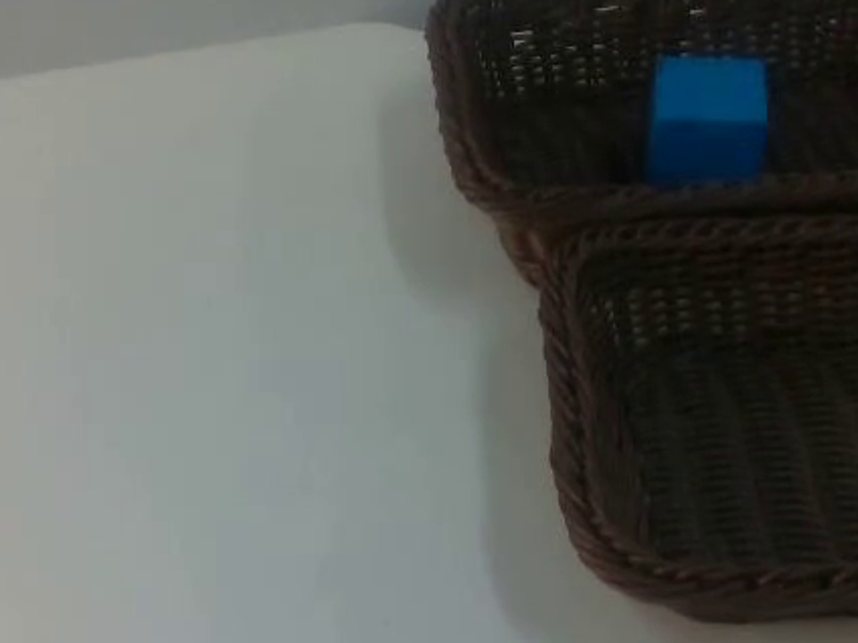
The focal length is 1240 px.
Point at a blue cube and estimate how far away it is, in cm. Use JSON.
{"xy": [709, 102], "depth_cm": 56.7}
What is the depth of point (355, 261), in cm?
60.6
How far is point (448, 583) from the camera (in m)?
0.481
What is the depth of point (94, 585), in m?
0.484
